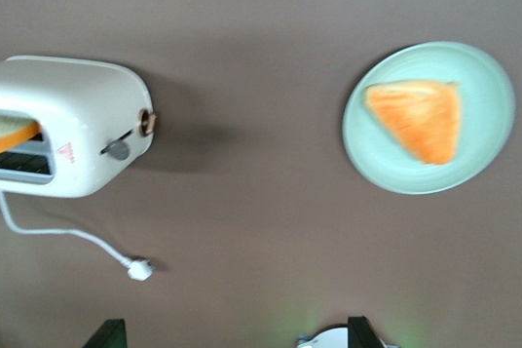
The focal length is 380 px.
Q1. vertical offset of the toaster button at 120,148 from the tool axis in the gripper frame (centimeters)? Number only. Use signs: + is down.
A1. -5.9

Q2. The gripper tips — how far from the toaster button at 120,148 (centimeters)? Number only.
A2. 31.7

